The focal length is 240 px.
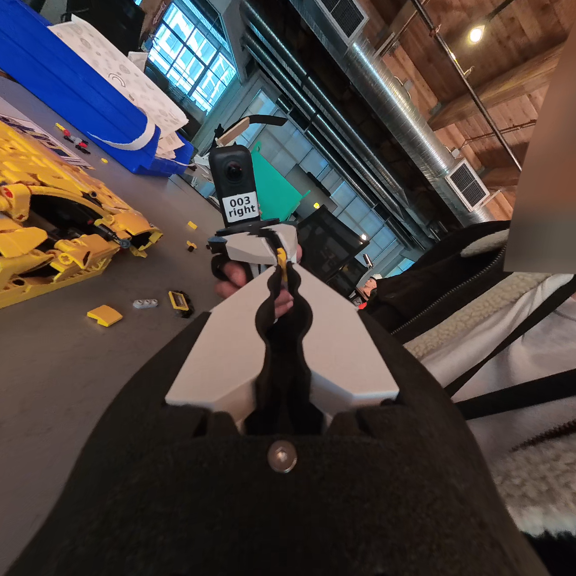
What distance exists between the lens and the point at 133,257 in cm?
27.3

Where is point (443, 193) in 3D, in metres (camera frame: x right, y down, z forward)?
(2.341, -1.429, 3.636)

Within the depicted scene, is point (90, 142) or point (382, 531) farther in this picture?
point (90, 142)

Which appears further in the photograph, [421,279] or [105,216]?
[421,279]

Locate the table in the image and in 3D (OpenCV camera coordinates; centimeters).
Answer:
(46,358), at (-14.1, 4.2, 14.1)

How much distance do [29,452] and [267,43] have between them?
21.265 ft

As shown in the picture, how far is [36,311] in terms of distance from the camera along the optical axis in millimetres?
157

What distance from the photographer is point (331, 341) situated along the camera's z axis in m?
0.082

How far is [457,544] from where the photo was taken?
0.129 feet

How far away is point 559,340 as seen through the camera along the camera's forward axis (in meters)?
0.208

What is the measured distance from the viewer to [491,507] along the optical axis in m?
0.046

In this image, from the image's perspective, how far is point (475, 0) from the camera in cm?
229.1

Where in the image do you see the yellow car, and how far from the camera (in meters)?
[62,242], 0.158 meters

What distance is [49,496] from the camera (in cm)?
10.4

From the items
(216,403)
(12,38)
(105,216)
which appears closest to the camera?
(216,403)

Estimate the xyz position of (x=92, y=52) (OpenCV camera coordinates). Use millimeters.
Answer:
(-380, -457, 469)

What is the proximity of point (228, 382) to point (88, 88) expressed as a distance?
0.590m

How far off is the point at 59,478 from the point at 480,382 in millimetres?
290

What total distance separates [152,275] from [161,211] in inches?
8.14
